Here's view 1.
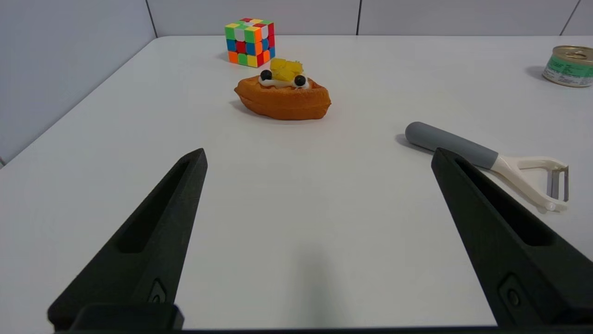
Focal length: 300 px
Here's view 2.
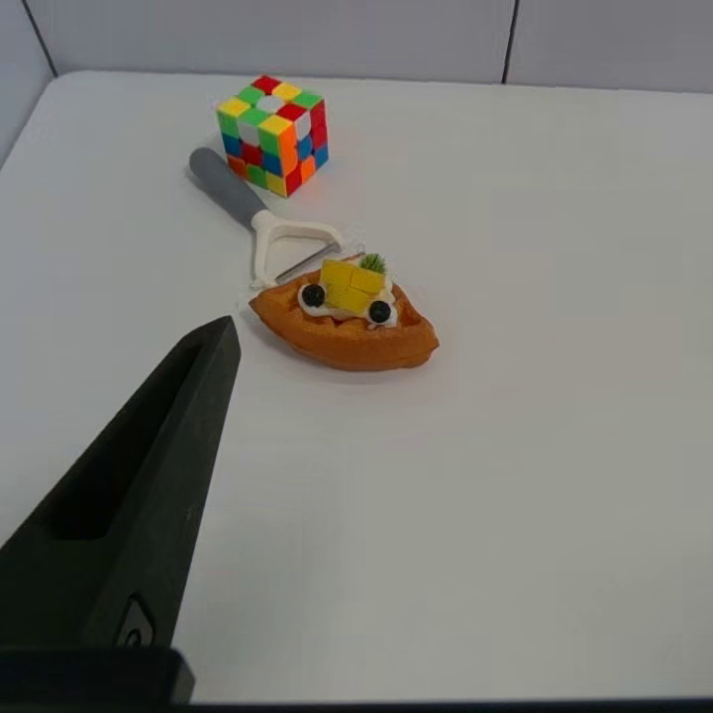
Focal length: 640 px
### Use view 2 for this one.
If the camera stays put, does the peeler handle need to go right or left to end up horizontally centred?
right

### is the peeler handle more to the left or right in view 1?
right

